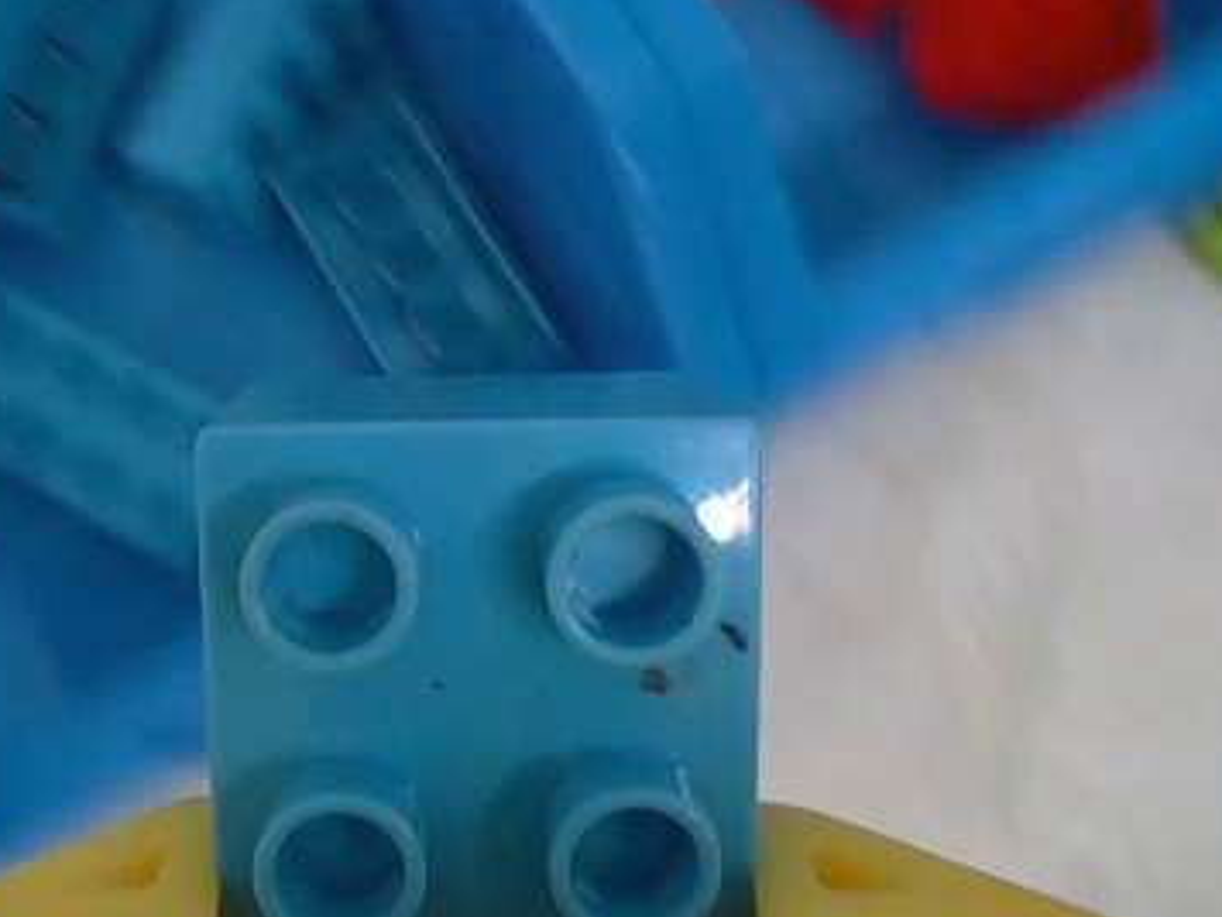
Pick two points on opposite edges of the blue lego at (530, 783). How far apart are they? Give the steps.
True size: about 3.0 cm
Opposite edges: (214, 783), (753, 783)
Size in the image = 753 - 214 = 539 px
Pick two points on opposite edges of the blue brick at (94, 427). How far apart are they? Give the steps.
True size: about 3.1 cm
Opposite edges: (54, 500), (132, 359)
Size in the image = sqrt((132 - 54)^2 + (500 - 359)^2) = 161 px
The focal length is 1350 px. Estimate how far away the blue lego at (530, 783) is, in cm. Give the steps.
Depth = focal length * true size / size in the image = 1350 * 3.0 / 539 = 7.5 cm
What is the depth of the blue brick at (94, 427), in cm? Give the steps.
Depth = focal length * true size / size in the image = 1350 * 3.1 / 161 = 26.0 cm
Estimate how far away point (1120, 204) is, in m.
0.240
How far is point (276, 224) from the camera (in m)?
0.290
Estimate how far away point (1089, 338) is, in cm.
27.6
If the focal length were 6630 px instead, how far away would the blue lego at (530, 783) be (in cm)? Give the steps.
Depth = focal length * true size / size in the image = 6630 * 3.0 / 539 = 36.9 cm
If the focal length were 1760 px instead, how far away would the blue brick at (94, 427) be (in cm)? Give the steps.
Depth = focal length * true size / size in the image = 1760 * 3.1 / 161 = 33.9 cm
